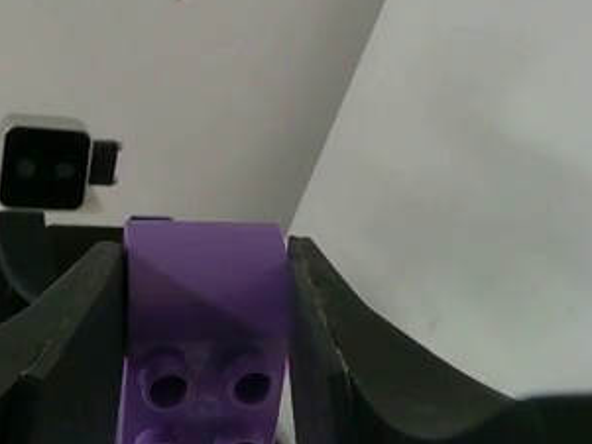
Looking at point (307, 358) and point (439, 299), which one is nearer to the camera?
point (307, 358)

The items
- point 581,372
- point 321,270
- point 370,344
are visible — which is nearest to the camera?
point 370,344

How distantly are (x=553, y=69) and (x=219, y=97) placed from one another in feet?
1.262

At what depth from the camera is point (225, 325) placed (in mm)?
139

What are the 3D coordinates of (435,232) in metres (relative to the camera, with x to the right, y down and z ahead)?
(0.087, 0.006, 0.502)

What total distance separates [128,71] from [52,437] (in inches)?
26.20

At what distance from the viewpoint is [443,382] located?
0.083 m

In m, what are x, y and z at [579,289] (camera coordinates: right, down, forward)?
(0.130, 0.031, 0.373)

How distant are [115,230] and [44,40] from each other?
1.312 ft

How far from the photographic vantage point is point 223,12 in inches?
28.50

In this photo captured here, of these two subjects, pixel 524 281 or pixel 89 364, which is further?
pixel 524 281

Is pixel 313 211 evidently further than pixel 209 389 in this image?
Yes

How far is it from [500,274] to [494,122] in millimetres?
100

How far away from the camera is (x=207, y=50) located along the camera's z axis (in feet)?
2.404

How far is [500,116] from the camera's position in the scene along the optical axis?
0.473m

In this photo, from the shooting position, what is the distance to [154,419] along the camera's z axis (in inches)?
5.56

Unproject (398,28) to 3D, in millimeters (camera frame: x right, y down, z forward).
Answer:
(85, -162, 645)

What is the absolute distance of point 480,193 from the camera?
18.44 inches

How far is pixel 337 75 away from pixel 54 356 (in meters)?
0.710

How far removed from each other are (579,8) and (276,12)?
364mm

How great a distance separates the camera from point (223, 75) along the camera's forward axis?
2.446 ft

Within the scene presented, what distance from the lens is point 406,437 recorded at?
0.176ft

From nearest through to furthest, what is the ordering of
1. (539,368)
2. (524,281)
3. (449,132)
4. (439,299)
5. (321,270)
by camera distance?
(321,270) < (539,368) < (524,281) < (439,299) < (449,132)
